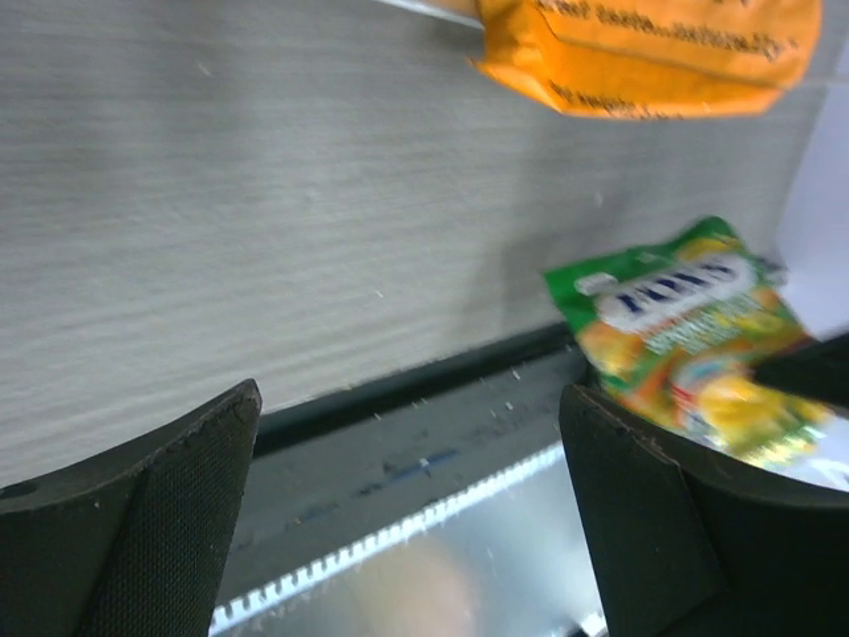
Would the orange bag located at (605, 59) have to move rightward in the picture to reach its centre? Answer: no
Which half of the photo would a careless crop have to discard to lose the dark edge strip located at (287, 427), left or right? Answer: left
